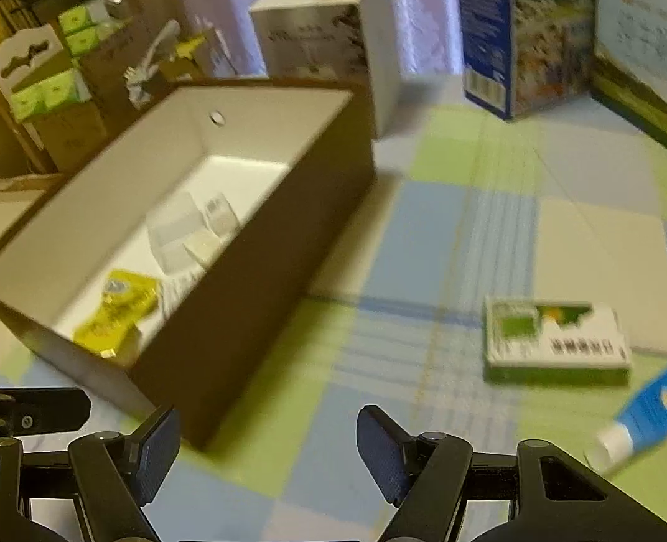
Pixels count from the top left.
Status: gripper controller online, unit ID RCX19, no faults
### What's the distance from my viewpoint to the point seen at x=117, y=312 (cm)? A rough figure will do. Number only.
39

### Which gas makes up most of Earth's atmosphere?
Nitrogen

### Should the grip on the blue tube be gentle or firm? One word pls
Gentle

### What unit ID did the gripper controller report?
RCX19

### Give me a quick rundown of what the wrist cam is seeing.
The black gripper fingers are over a table with a checked cloth. An open box with a white interior sits on the left holding a few small items, including something in yellow packaging. A small green and white box and a blue tube with a white cap are on the right, with larger boxes at the back.

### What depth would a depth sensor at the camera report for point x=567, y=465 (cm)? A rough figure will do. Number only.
8

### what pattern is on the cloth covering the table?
Checked, with thin stripes

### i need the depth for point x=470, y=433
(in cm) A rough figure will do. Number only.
29

